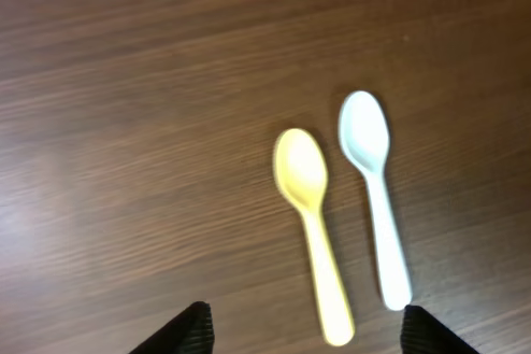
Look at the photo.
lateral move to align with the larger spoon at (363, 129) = 0.038 m to the right.
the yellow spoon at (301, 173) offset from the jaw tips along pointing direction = 0.145 m.
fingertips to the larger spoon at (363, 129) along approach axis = 0.159 m.
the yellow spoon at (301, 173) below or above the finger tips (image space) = Above.
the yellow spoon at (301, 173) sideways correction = 0.004 m to the left.
